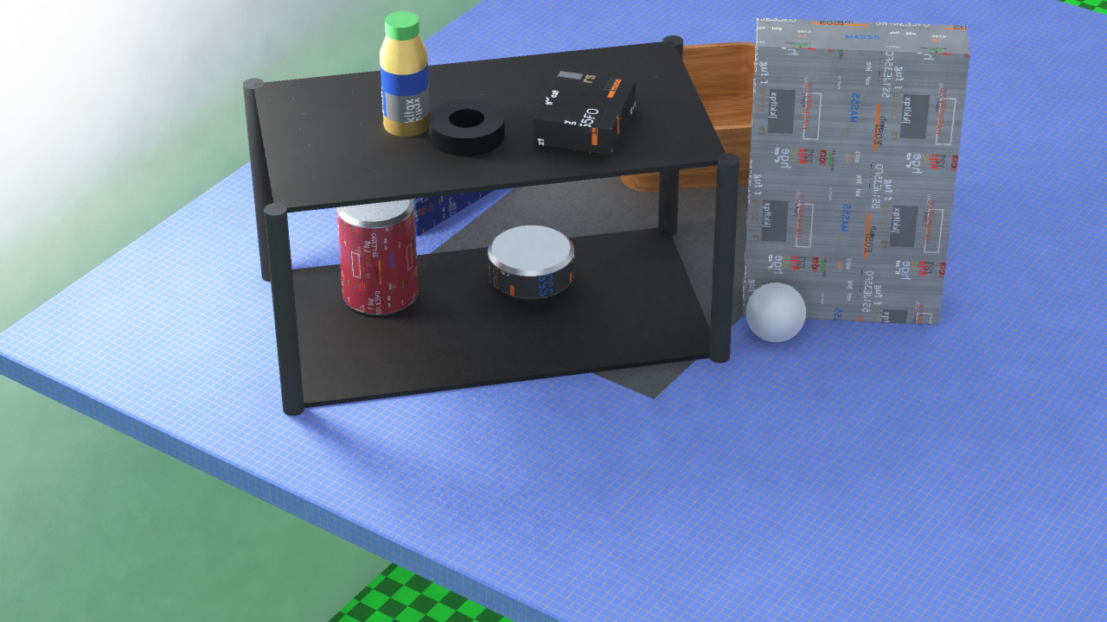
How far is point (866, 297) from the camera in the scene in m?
2.24

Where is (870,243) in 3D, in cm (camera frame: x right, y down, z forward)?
(29.8, -6.4, 220.1)

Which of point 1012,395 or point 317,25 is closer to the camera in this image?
point 1012,395

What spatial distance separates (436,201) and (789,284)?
0.38 meters

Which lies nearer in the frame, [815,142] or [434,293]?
[815,142]

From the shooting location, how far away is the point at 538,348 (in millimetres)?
2217

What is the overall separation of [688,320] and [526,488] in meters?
0.28

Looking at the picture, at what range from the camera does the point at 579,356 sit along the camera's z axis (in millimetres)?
2207

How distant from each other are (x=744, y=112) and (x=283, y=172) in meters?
0.67

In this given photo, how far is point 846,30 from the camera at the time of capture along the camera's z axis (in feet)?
6.91

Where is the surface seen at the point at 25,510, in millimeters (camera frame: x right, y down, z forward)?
(-568, 214, 2517)

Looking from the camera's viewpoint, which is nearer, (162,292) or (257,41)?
(162,292)

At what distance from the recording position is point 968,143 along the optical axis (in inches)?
98.95

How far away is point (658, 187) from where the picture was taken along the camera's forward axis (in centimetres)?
243.8

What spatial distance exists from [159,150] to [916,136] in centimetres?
83.9

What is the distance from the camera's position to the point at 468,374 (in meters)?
2.19

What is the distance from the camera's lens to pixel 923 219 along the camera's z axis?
7.155ft

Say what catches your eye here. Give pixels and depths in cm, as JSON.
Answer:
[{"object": "ball", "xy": [776, 312], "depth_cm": 219.4}, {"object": "bottle", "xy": [404, 76], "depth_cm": 207.7}]
